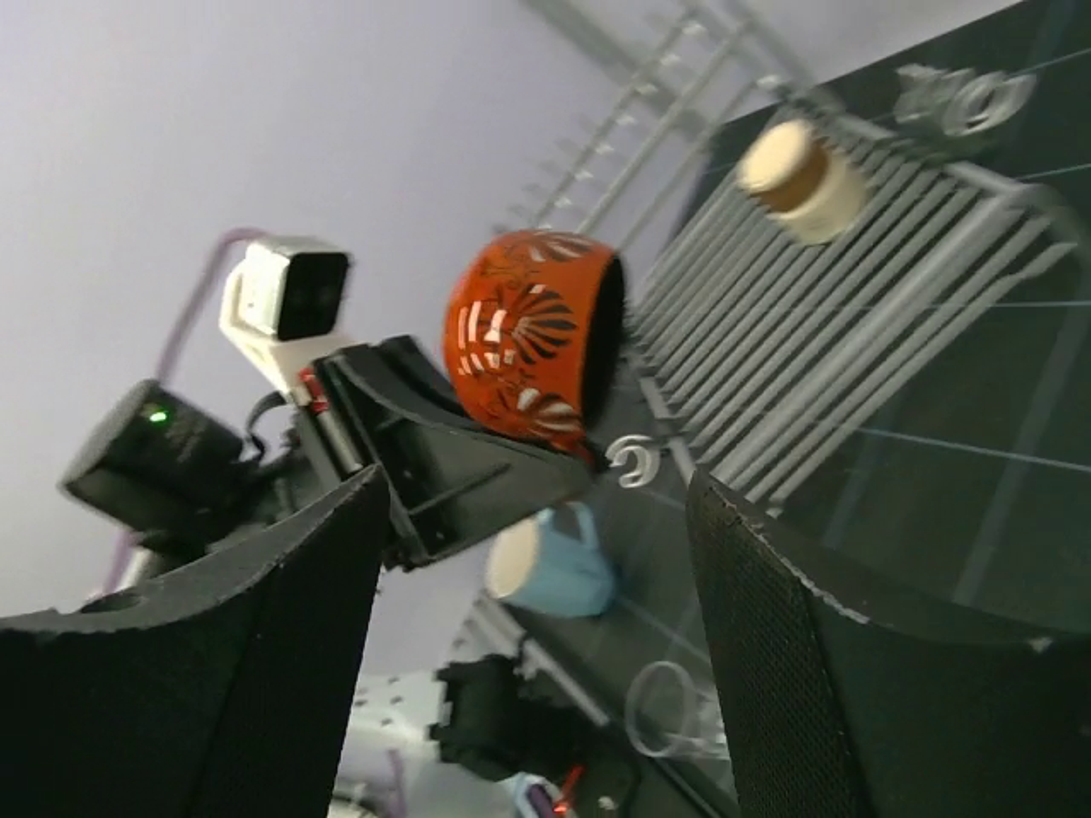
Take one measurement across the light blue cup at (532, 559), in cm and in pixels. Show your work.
Actual size ≈ 11.6 cm
Opposite edges: (490, 559), (606, 559)
Size in pixels = 606 - 490 = 116 px
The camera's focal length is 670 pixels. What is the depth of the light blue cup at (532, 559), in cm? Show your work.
Depth = focal length * actual size / size in pixels = 670 * 11.6 / 116 = 67.0 cm
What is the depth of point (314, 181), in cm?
76.0
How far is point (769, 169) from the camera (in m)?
0.548
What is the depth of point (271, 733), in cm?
8.4
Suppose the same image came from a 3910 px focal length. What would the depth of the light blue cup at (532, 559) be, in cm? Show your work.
Depth = focal length * actual size / size in pixels = 3910 * 11.6 / 116 = 391.0 cm
